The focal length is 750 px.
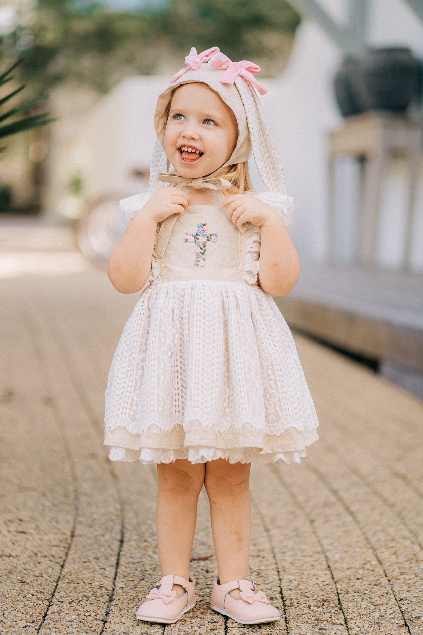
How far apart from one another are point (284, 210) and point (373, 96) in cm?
499

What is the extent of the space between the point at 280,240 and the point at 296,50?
9.01m

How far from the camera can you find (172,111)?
161 cm

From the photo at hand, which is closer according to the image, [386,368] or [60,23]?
[386,368]

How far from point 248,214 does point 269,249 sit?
93 millimetres

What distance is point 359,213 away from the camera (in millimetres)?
7441

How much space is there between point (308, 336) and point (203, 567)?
3.61 metres

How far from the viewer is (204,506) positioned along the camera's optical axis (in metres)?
2.25

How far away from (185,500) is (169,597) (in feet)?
0.67

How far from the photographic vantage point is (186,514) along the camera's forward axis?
166 cm

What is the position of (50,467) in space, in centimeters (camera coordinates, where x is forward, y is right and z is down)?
(252, -54, 50)

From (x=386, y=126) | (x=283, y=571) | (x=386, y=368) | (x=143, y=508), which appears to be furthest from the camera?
(x=386, y=126)

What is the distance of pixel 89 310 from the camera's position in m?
5.96

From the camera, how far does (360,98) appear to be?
6.46 metres

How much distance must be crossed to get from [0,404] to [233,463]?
1.94 metres

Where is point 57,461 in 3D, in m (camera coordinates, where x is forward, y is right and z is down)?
(2.58, -0.53, 0.49)

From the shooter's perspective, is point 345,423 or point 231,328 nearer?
point 231,328

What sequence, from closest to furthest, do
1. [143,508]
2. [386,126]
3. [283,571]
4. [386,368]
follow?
[283,571] → [143,508] → [386,368] → [386,126]

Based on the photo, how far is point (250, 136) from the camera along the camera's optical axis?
63.9 inches

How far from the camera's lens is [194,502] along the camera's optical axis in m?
1.67

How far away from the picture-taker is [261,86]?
67.6 inches

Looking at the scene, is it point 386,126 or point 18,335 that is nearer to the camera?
point 18,335

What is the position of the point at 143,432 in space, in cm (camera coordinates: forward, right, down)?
(151, -14, 23)
